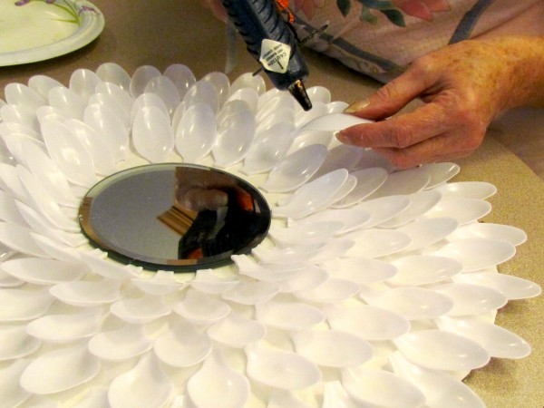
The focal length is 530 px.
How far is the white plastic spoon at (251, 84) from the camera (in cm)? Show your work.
Edges: (230, 85), (266, 85)
Real size across the view ≈ 4.5 cm
Size in pixels = 266 - 230 = 36 px
Distance from the camera = focal length · real size / size in pixels = 530 · 4.5 / 36 = 66.2 cm
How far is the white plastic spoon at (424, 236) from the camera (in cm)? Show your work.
Edges: (407, 247), (458, 223)
Real size across the view ≈ 4.9 cm
Size in pixels = √((458 - 407)² + (247 - 223)²) = 56 px
Distance from the camera = focal length · real size / size in pixels = 530 · 4.9 / 56 = 46.4 cm
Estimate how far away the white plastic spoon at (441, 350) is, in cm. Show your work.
Edges: (394, 344), (490, 356)
Real size across the view ≈ 6.7 cm
Size in pixels = √((490 - 394)² + (356 - 344)²) = 97 px
Distance from the camera = focal length · real size / size in pixels = 530 · 6.7 / 97 = 36.6 cm
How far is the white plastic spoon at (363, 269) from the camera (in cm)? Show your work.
Edges: (322, 264), (394, 275)
Real size across the view ≈ 5.7 cm
Size in pixels = √((394 - 322)² + (275 - 264)²) = 73 px
Distance from the camera = focal length · real size / size in pixels = 530 · 5.7 / 73 = 41.4 cm
